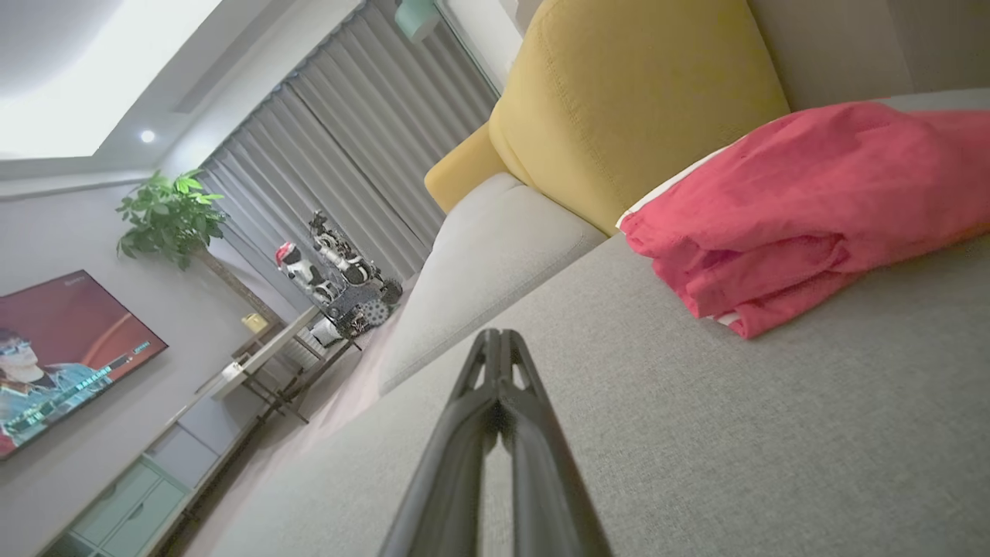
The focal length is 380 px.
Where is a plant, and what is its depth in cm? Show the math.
Pixel: (173, 215)
Endpoints: (171, 181), (172, 261)
Size in the image = √((172 - 171)² + (261 - 181)²) = 80 px
Actual size ≈ 62.5 cm
Depth = focal length × actual size / size in the image = 380 × 62.5 / 80 = 296.9 cm
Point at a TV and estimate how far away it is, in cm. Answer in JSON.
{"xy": [77, 343], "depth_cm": 208.5}
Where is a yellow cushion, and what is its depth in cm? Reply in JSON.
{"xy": [644, 86], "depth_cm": 53.6}
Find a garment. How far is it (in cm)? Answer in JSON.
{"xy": [847, 190], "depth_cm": 19.2}
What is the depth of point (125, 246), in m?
2.699
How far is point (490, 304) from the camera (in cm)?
71.6
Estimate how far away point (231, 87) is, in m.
3.247
